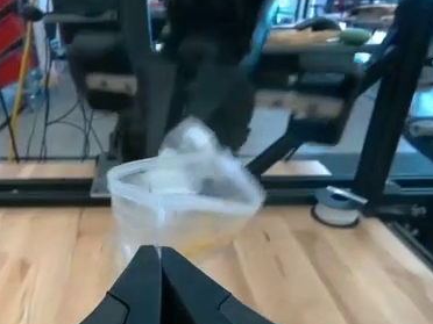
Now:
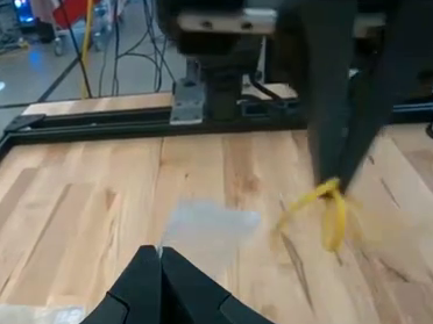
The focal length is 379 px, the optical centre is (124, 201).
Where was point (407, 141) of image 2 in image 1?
[296, 221]
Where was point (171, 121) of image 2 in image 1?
[92, 193]
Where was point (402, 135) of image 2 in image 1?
[292, 215]
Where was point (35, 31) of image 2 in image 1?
out of view
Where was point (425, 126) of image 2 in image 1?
[309, 208]
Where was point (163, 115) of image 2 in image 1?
[84, 186]
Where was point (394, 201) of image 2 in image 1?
[284, 277]
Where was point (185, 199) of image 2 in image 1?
[100, 271]
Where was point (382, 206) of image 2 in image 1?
[274, 281]
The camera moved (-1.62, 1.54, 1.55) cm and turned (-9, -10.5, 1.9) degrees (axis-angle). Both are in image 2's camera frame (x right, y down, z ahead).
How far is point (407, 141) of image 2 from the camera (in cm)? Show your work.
In image 1: (296, 221)
Lens distortion: too large to triangulate
Depth ≈ 49.1 cm
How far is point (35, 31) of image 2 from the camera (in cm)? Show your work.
In image 1: out of view, so can't triangulate
Depth ≈ 399.4 cm
